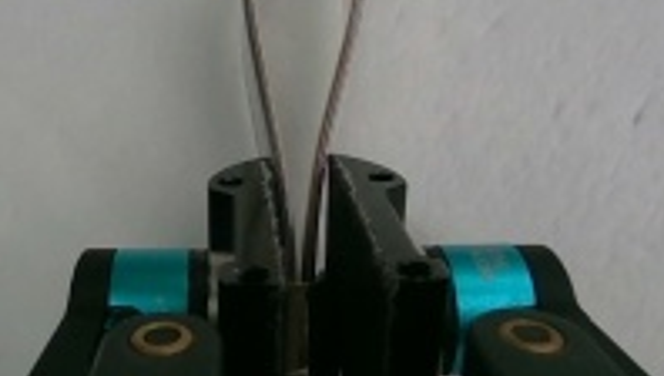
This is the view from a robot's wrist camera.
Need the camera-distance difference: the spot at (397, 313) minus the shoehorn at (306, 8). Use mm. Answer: -60 millimetres
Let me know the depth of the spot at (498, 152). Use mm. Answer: 127 millimetres
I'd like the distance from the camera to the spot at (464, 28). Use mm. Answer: 135 millimetres
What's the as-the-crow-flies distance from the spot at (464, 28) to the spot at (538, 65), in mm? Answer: 14 millimetres
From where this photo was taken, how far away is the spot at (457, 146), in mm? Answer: 126 millimetres
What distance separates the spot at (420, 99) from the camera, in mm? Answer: 129 millimetres
